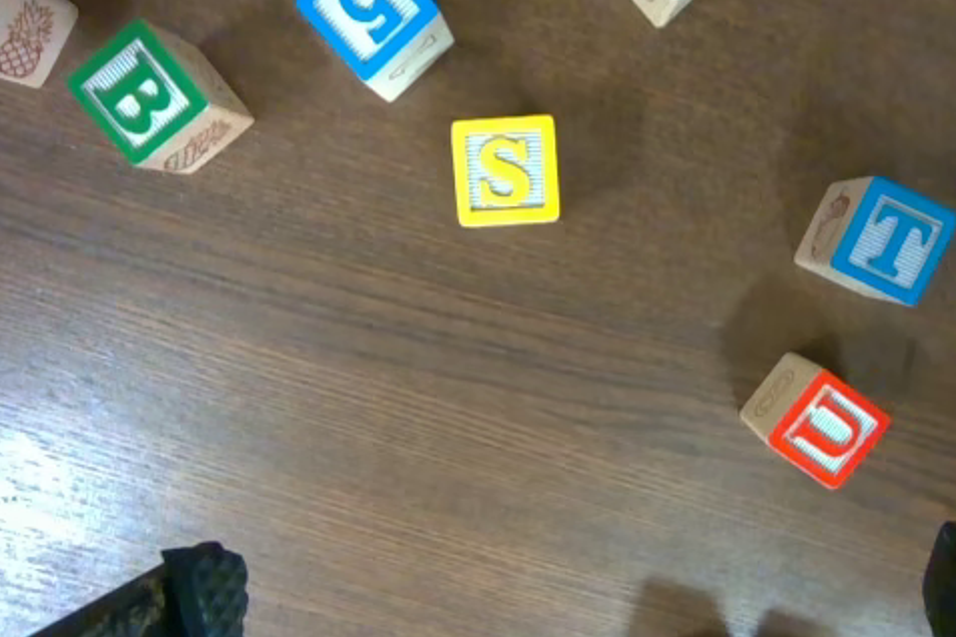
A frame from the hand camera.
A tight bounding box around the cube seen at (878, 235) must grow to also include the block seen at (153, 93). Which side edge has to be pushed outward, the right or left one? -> Left
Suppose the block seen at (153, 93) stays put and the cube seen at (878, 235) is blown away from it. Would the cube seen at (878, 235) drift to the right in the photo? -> Yes
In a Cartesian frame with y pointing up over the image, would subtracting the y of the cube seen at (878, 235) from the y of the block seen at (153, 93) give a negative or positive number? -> Positive
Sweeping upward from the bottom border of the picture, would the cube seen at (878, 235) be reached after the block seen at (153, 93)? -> No
